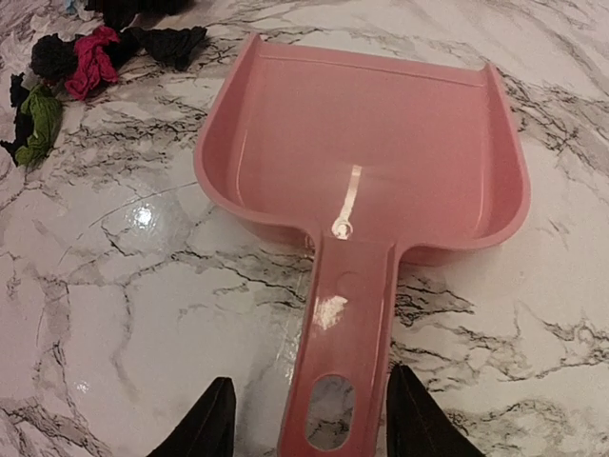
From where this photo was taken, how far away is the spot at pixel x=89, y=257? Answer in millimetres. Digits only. 148
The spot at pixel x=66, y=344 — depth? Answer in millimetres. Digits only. 134
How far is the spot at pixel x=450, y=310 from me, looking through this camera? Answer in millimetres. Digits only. 124
